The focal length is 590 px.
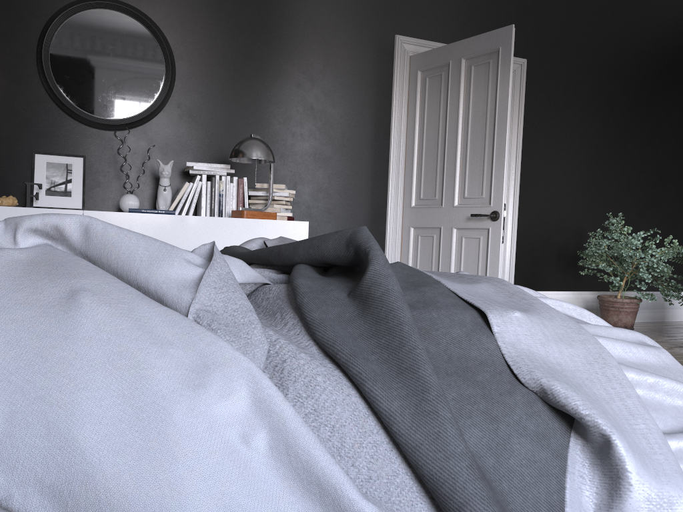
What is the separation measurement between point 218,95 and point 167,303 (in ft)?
12.9

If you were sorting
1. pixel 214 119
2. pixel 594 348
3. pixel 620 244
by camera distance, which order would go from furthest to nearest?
pixel 620 244, pixel 214 119, pixel 594 348

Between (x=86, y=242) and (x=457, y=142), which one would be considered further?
(x=457, y=142)

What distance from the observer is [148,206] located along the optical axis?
4.41 metres

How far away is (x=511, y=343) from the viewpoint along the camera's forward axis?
0.98m

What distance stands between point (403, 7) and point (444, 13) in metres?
0.41

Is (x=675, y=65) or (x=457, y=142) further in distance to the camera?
(x=675, y=65)

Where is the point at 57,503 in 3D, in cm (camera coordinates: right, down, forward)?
(-33, 27, 69)

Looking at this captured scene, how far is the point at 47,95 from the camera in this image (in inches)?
162

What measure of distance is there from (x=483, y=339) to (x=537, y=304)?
215 mm

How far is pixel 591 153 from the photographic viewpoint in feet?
19.6

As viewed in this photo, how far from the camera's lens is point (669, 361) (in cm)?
117

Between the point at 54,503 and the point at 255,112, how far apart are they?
4.27 m

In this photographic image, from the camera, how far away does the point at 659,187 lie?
637 cm

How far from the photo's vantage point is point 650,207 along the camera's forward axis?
634 cm

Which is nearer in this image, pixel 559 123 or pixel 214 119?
pixel 214 119

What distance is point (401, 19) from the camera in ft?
16.7

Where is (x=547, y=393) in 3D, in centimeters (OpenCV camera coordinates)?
(31, 19, 90)

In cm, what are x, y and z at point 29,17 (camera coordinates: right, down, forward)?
(-213, -171, 404)

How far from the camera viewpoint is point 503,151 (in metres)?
4.36

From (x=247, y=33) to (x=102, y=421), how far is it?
4.40 meters

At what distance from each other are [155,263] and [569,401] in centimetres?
69

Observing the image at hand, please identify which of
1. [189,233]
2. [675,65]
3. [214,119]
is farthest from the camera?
[675,65]
